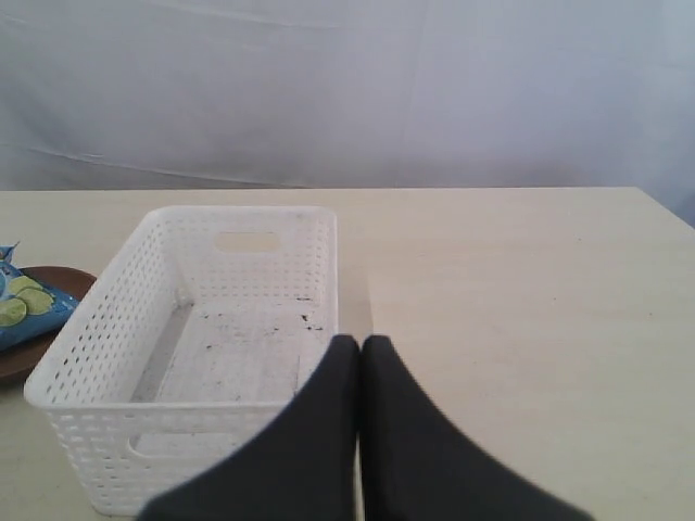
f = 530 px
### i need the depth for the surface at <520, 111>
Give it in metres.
The camera is 0.919 metres from the surface at <520, 111>.

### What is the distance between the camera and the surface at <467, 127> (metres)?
The surface at <467, 127> sits about 0.937 metres away.

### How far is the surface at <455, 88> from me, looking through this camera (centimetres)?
Depth: 90.0 centimetres.

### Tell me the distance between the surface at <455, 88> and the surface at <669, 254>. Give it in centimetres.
Around 45.3 centimetres, point to point.

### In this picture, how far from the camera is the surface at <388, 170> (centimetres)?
98.3 centimetres from the camera.

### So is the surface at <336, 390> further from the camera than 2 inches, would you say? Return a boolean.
True

